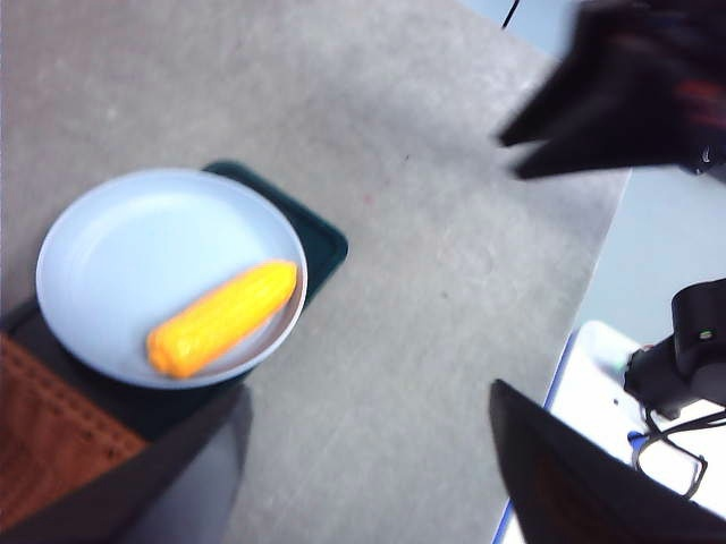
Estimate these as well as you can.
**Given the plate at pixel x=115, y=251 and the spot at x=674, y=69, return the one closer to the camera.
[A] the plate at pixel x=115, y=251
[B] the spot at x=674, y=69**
B

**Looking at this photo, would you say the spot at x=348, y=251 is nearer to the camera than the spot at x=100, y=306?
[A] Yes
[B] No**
B

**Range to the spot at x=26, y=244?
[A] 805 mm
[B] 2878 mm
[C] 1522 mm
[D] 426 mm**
D

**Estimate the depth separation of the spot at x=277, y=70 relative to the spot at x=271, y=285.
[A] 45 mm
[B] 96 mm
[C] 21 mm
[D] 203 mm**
D

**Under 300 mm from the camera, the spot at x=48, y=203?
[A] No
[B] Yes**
A

